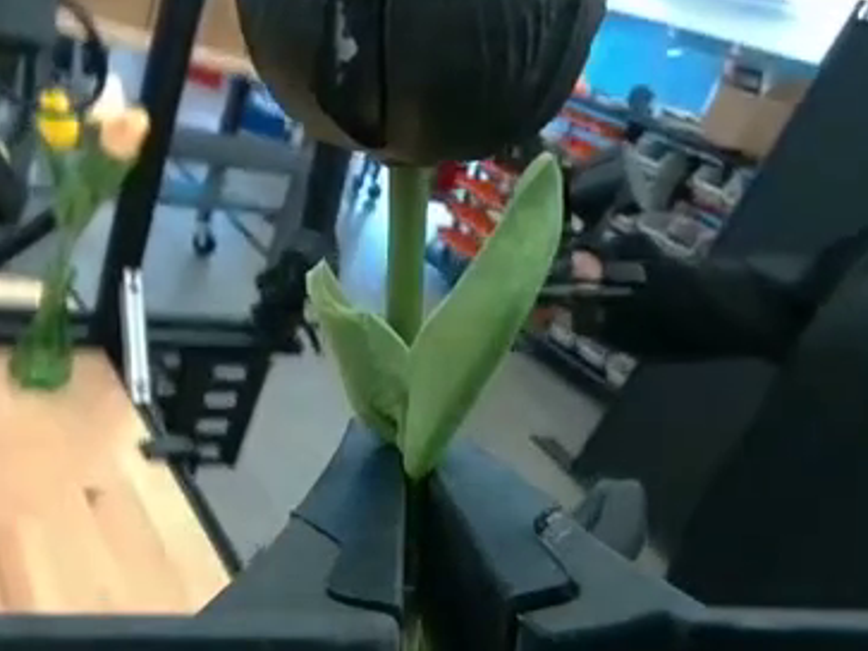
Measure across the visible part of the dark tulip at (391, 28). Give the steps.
Physical size: about 4.1 cm
Edges: (242, 28), (598, 28)
Apparent size = 598 - 242 = 356 px
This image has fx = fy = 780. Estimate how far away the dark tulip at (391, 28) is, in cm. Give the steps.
Distance = focal length * physical size / apparent size = 780 * 4.1 / 356 = 9.0 cm
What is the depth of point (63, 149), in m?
0.702
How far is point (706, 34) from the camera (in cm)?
414.2
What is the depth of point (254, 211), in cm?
340.3
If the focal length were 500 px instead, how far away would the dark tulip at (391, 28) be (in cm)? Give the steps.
Distance = focal length * physical size / apparent size = 500 * 4.1 / 356 = 5.8 cm
